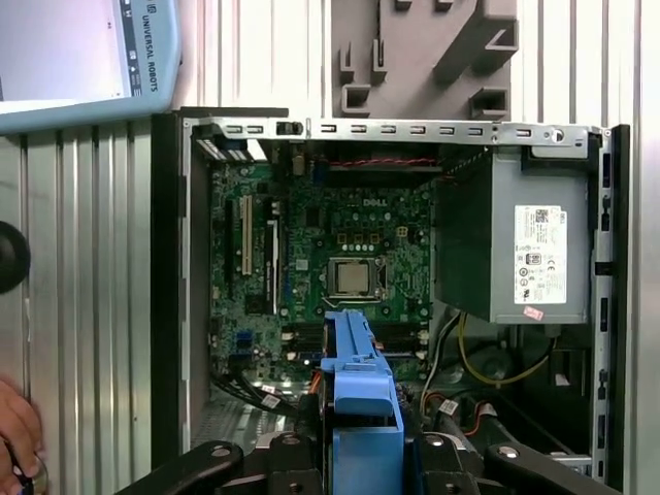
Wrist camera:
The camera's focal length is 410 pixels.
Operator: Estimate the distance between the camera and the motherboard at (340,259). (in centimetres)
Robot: 45.1
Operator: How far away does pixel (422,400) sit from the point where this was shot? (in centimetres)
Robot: 44.9
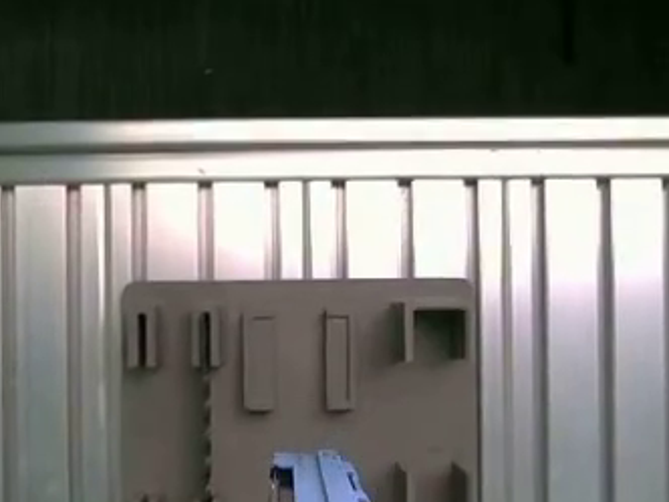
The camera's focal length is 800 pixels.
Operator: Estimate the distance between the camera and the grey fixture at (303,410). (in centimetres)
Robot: 45.7
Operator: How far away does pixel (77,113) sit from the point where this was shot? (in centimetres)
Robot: 130.3
